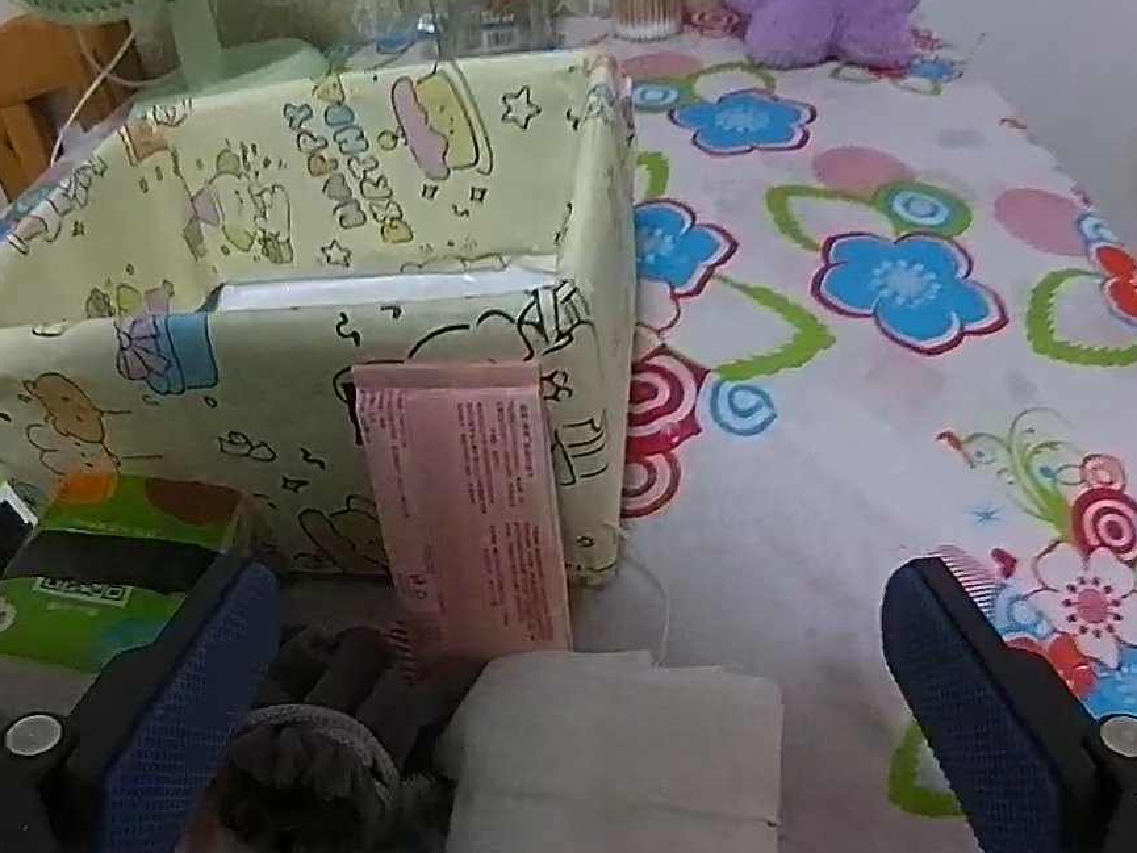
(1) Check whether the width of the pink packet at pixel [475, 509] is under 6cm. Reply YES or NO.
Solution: YES
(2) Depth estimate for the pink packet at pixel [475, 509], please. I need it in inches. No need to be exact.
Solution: It's about 7in away.
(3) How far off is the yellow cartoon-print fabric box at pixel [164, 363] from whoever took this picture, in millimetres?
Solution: About 170mm.
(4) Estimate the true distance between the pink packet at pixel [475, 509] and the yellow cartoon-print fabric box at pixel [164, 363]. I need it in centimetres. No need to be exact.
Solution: Roughly 8cm.
